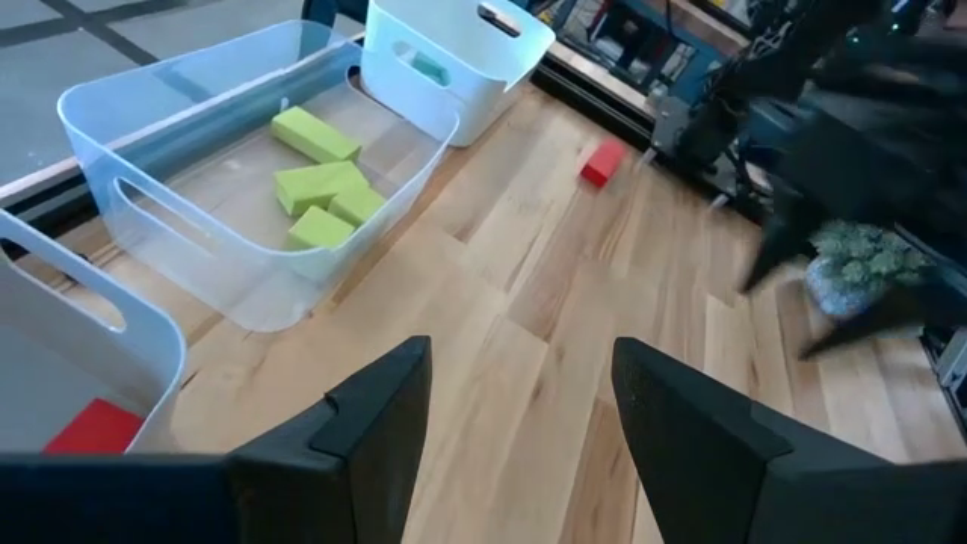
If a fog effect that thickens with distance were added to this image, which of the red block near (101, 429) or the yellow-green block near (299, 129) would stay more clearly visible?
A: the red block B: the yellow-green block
A
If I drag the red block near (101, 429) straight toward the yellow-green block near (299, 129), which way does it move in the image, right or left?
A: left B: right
B
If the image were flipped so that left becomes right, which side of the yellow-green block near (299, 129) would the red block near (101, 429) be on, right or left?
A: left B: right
B
